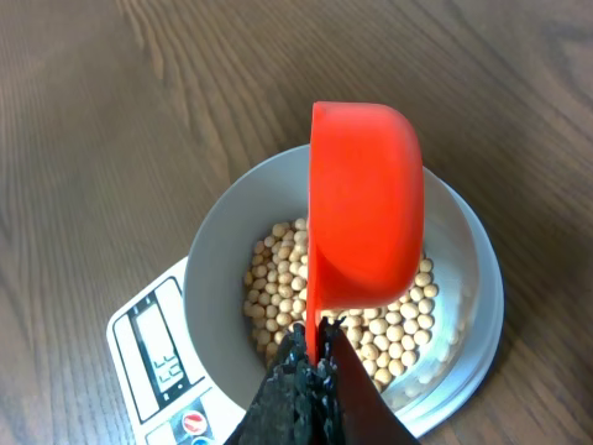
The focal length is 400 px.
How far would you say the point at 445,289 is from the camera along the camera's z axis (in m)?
0.176

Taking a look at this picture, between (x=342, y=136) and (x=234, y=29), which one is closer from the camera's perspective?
(x=342, y=136)

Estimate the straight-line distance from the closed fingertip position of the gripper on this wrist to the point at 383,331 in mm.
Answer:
93

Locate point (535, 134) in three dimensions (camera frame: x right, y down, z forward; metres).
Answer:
(0.148, -0.055, 0.244)

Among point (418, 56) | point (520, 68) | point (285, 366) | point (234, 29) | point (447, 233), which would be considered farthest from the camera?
point (234, 29)

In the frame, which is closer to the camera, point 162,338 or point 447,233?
point 447,233

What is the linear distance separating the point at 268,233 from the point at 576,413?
0.169 meters

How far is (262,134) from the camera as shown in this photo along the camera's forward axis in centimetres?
30.9

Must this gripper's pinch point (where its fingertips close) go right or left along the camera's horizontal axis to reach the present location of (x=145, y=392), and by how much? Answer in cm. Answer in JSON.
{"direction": "left", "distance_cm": 8.9}

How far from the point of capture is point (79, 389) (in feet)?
0.866

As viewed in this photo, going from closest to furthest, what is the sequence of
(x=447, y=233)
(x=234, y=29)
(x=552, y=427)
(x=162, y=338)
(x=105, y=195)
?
(x=447, y=233) < (x=552, y=427) < (x=162, y=338) < (x=105, y=195) < (x=234, y=29)

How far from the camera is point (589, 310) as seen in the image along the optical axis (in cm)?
19.7

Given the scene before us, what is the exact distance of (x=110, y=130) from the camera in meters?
0.366

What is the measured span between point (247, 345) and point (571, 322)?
0.161 m

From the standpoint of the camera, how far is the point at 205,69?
14.27 inches

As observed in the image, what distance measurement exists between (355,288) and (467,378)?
0.115 m

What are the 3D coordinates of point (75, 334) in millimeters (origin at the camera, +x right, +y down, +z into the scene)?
(-155, 79, 283)

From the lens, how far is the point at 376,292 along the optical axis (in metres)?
0.091

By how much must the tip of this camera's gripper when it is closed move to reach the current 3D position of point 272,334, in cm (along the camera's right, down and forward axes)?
(-1.3, 1.9, 9.7)

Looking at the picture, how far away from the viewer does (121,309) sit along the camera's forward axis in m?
0.261

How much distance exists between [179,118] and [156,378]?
0.699 feet

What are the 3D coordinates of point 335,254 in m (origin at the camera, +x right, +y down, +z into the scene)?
(0.009, 0.007, 0.087)

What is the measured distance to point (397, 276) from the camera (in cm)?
8.9

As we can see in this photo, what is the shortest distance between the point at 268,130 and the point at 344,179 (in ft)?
0.757

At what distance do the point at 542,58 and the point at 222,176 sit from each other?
0.237 m

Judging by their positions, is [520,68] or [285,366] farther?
[520,68]

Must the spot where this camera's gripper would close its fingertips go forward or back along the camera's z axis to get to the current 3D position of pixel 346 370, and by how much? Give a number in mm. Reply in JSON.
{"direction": "back", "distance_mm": 22}
